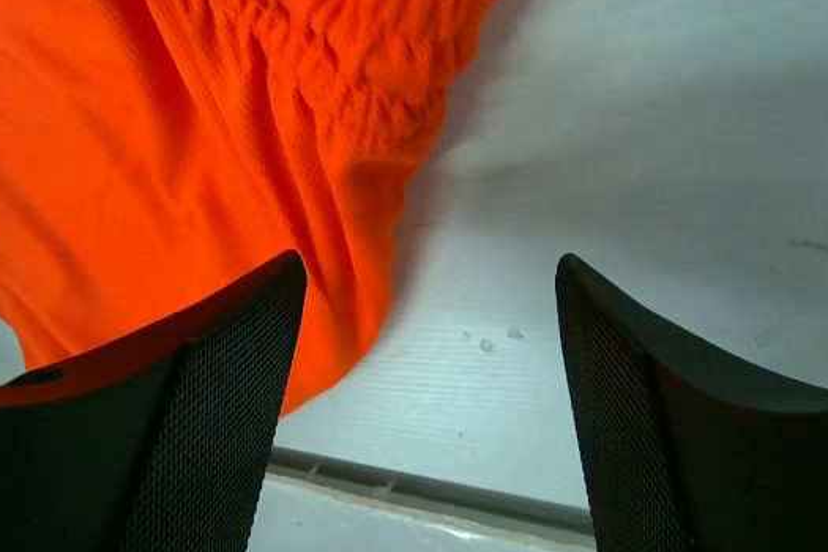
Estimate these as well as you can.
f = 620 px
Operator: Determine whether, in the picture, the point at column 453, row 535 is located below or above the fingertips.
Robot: The point at column 453, row 535 appears below the fingertips in the picture.
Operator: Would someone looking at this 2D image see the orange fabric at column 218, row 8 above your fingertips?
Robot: Yes.
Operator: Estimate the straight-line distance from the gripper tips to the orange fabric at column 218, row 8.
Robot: 0.084 m in a straight line.
